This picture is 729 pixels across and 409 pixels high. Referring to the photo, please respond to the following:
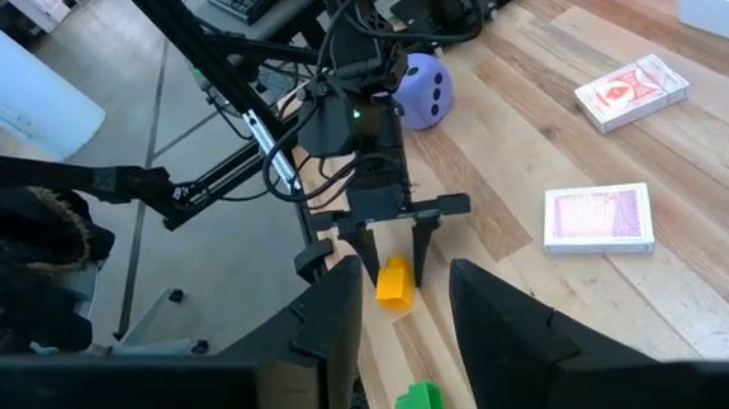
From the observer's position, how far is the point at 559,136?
48.9 centimetres

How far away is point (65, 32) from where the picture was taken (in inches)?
215.15

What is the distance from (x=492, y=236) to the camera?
18.02 inches

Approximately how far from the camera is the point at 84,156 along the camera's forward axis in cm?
385.9

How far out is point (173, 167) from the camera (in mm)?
2848

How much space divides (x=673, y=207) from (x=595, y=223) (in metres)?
0.073

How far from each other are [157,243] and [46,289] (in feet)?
4.124

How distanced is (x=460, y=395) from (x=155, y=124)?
3682 millimetres

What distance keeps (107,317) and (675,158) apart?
2606 millimetres

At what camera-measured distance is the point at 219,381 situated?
0.115 feet

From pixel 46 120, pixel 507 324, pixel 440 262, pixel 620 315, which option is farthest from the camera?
pixel 46 120

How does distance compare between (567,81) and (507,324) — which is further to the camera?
(567,81)

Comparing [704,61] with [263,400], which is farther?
[704,61]

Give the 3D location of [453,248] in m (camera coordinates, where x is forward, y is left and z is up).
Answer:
(0.473, -0.102, -0.051)

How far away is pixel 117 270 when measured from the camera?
248.5 centimetres

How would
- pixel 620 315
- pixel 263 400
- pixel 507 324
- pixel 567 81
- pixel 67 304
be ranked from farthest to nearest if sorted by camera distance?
pixel 67 304
pixel 567 81
pixel 620 315
pixel 507 324
pixel 263 400

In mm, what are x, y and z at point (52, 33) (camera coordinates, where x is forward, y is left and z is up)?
(5524, 4200, 2305)

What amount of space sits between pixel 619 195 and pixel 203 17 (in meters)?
1.252

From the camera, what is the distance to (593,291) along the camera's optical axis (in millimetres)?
376

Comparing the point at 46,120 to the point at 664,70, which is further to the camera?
the point at 46,120

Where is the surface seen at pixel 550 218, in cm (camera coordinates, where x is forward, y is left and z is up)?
(41.5, -18.9, -1.4)

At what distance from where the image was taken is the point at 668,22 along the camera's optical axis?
50.5 cm

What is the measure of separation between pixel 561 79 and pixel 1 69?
443.1cm
